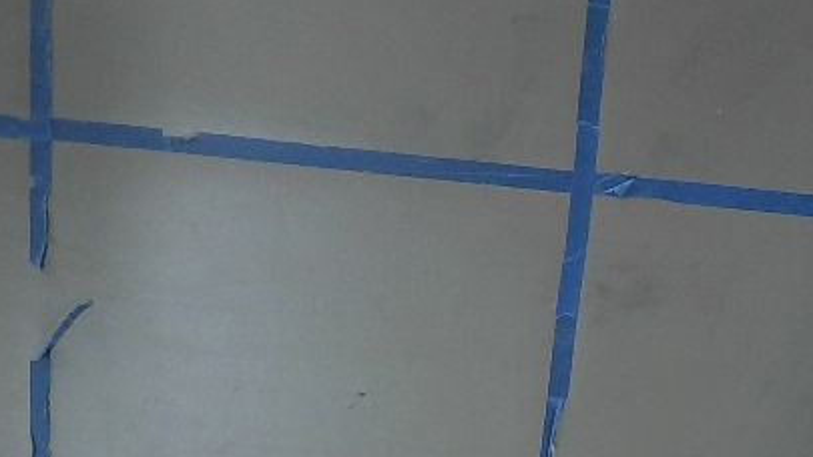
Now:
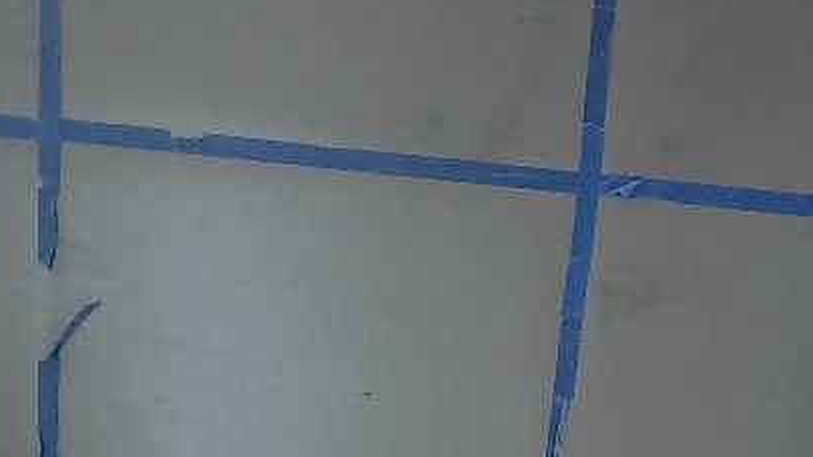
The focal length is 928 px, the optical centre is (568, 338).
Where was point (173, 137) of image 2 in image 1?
[165, 136]
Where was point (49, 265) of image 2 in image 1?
[40, 264]
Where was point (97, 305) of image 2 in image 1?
[88, 305]
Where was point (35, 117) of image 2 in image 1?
[26, 116]
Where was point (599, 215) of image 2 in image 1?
[593, 214]
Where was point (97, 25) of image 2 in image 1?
[88, 23]
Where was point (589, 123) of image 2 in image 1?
[583, 122]
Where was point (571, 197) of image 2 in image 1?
[565, 196]
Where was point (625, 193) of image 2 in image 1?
[619, 192]
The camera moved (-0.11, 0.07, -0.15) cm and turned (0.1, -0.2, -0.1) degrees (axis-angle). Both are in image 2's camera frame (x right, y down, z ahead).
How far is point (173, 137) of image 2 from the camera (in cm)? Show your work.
Match in image 1: (165, 136)
Lens distortion: small
Without the rotation = (165, 136) rotated by (-0.1, 0.2, 0.1) degrees = (169, 137)
Parallax in x = 169 - 173 = -4 px, too small to triangulate
Depth ≈ 42.1 cm
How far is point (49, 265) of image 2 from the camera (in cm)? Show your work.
Match in image 1: (40, 264)
Lens distortion: small
Without the rotation = (40, 264) rotated by (-0.1, 0.2, 0.1) degrees = (44, 265)
Parallax in x = 44 - 49 = -5 px, too small to triangulate
Depth ≈ 43.2 cm
